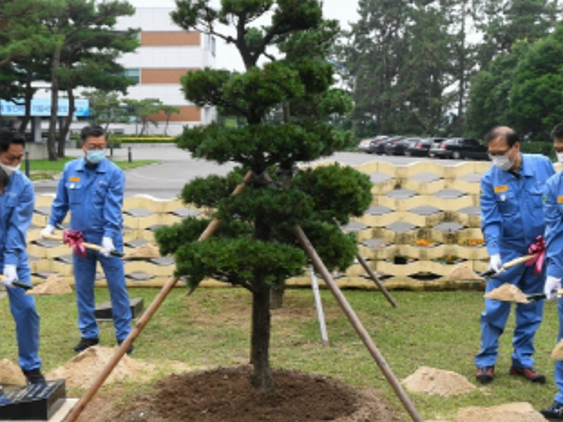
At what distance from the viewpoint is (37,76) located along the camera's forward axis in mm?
38510

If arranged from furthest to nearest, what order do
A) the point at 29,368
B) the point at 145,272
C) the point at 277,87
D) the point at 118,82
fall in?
the point at 118,82, the point at 145,272, the point at 29,368, the point at 277,87

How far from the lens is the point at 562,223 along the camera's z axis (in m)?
5.20

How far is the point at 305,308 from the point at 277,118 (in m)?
3.54

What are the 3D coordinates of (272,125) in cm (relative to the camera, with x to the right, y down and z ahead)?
(-5, -49, 457)

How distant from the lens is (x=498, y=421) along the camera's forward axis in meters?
4.85

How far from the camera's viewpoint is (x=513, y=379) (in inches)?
234

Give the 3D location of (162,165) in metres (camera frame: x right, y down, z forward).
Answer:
(-5.55, -2.11, 36.83)

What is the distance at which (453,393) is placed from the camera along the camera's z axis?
548 cm

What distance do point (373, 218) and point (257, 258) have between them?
17.2ft

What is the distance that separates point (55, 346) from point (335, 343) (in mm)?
2404

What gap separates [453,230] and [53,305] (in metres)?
4.65

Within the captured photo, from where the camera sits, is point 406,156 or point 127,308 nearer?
point 127,308

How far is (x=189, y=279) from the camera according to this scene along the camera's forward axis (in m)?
4.42

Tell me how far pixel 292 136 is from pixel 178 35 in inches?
2456

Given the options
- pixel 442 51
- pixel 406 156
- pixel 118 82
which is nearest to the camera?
pixel 118 82

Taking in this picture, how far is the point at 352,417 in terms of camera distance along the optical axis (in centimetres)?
463

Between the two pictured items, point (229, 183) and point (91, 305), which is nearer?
point (229, 183)

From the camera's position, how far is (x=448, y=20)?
61307mm

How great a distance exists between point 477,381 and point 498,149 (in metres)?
1.72

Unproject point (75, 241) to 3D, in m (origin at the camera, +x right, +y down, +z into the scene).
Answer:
(-1.69, 0.25, 6.53)

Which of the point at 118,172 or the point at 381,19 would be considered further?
the point at 381,19

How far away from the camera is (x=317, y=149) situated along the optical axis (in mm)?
4607
